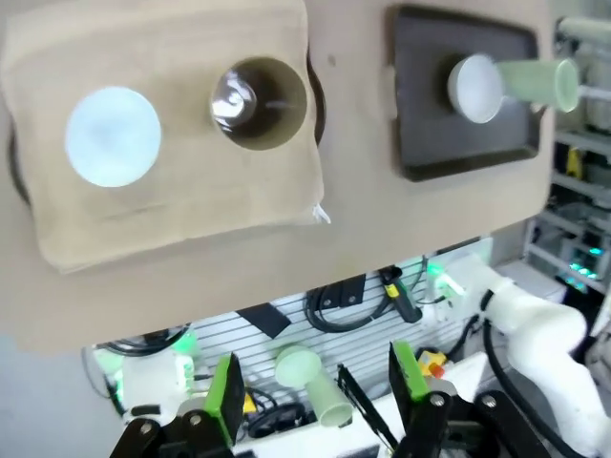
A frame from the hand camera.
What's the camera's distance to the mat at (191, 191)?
17.2in
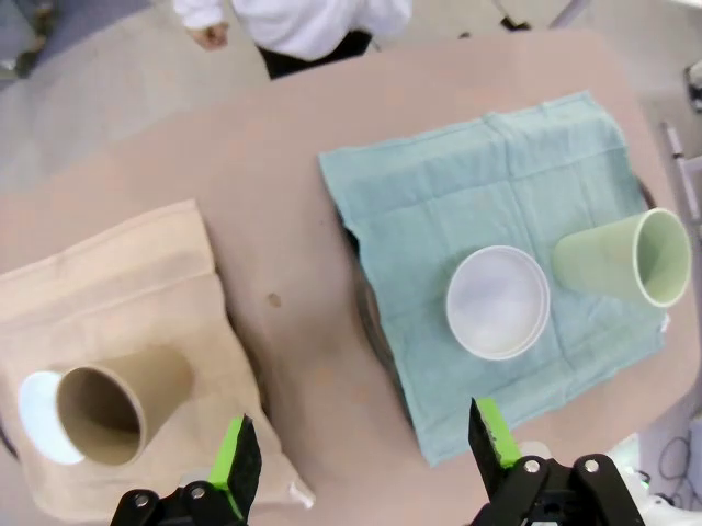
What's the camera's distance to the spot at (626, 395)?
17.5in
